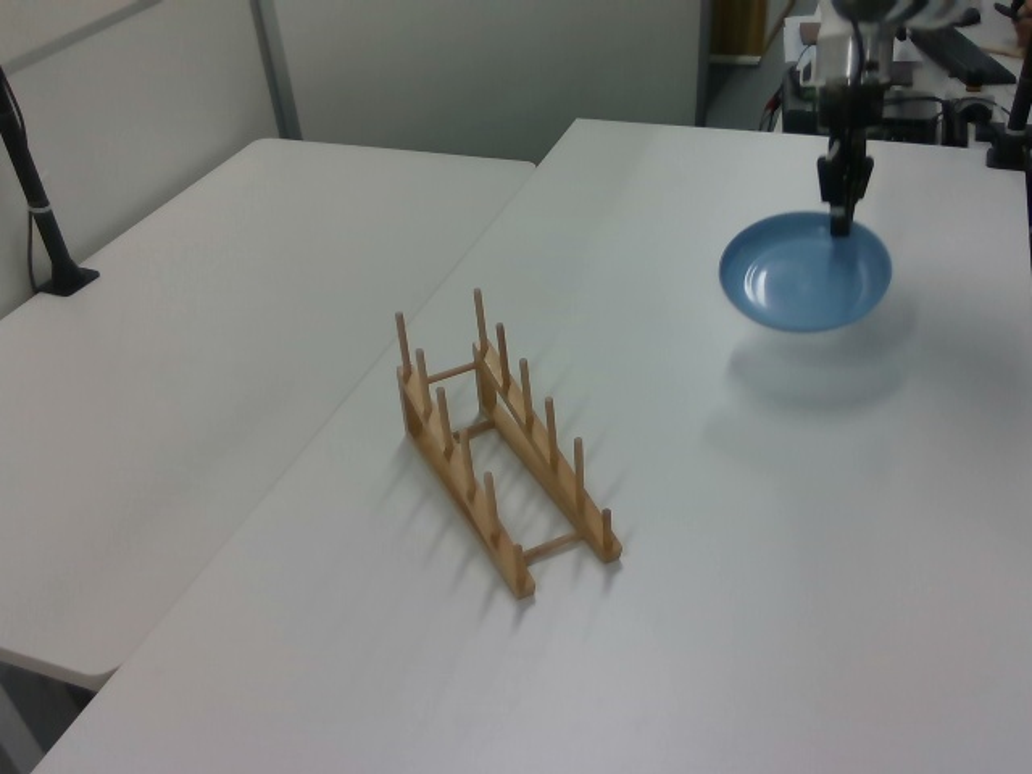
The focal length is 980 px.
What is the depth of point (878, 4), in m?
1.022
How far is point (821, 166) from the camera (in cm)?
116.8
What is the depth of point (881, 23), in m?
1.059
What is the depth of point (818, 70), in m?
1.181
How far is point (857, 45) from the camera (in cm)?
114.0
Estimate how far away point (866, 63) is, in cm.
114.3
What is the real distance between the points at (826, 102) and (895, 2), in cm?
17.4
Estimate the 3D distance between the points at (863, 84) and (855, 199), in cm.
13.7
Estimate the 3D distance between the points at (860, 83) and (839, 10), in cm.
12.5
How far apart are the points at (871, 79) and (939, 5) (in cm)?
11.9
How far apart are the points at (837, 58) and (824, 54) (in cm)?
2.0
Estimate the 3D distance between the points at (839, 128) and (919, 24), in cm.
13.9
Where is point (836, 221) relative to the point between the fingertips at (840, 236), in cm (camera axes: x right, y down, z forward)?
-1.1, -1.5, -1.6
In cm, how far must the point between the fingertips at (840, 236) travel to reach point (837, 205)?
4.3
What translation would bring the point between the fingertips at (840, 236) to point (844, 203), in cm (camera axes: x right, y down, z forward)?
-0.5, -3.5, -2.7
